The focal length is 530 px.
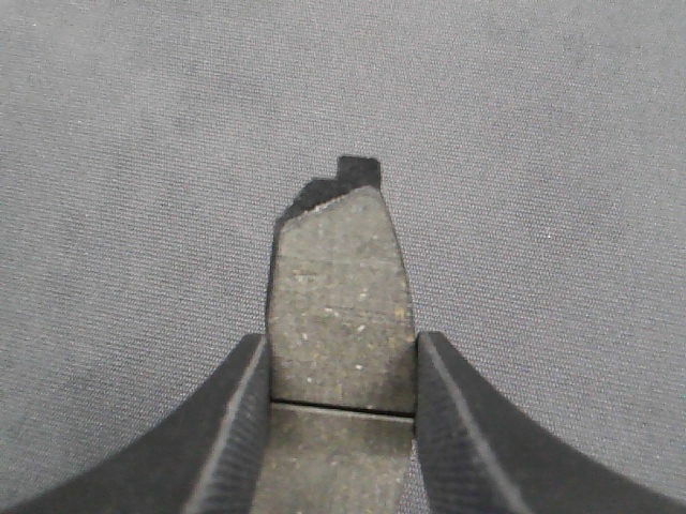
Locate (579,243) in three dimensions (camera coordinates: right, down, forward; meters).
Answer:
(0.126, 0.002, 0.285)

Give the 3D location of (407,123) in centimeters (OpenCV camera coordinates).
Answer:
(3.8, -6.8, 31.1)

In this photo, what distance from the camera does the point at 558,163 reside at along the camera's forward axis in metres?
0.299

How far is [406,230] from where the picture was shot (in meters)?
0.291

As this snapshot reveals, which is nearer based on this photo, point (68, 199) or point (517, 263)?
point (517, 263)

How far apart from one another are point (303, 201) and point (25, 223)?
24.4 cm

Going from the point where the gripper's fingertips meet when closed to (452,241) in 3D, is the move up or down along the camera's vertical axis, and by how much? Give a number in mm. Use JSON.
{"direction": "up", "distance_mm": 29}

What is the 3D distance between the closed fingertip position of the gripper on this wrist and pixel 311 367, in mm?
7

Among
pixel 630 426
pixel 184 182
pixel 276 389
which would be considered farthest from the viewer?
pixel 184 182

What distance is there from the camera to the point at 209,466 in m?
0.068

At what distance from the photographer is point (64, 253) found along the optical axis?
29.7cm

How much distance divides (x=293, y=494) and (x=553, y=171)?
23.7cm

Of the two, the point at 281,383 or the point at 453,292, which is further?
the point at 453,292

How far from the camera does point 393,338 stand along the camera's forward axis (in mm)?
121

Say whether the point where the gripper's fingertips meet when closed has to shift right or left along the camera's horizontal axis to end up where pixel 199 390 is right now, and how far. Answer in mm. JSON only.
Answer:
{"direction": "left", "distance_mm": 24}

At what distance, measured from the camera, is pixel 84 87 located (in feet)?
1.080

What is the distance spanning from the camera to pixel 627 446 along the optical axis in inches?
10.05

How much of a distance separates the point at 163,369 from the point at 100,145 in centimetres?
14.0

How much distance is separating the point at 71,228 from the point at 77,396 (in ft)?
0.304

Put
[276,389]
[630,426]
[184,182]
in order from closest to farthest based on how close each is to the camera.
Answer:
[276,389] < [630,426] < [184,182]

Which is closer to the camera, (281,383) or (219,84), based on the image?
(281,383)

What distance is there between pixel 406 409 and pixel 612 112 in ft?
0.852

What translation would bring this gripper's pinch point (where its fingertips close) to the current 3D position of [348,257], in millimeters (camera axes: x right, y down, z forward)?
(1, -26, 2)

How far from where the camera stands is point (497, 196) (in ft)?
0.967

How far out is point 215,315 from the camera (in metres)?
0.282

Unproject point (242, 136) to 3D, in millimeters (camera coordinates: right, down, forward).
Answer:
(-59, -60, 312)

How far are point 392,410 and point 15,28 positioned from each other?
1.194ft
